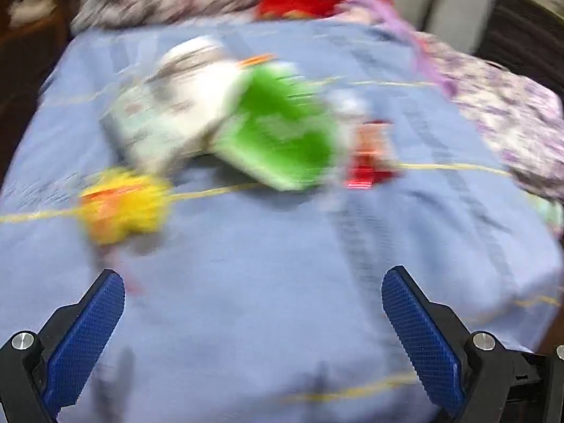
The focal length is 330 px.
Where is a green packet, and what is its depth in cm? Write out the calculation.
Position in the image: (278, 135)
Edges: (236, 106), (334, 157)
Apparent size = sqrt((334 - 236)**2 + (157 - 106)**2) = 110 px
True size ~ 7.5 cm
Distance = focal length * true size / apparent size = 330 * 7.5 / 110 = 22.5 cm
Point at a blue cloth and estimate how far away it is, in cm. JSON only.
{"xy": [251, 385], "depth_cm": 14.6}
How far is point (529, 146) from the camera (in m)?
0.532
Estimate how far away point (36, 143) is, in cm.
25.4
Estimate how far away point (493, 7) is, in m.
0.917
